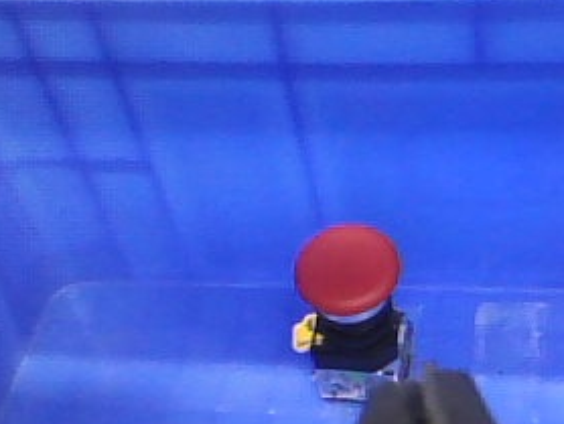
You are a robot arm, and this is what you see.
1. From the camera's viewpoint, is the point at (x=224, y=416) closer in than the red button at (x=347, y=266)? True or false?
false
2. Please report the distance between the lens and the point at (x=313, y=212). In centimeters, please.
38.8 cm
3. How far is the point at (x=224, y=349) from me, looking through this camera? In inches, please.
16.3 in
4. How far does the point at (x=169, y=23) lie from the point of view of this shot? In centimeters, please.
33.2 cm
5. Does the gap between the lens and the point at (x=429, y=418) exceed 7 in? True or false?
false
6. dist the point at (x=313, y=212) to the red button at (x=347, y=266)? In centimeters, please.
5.4 cm
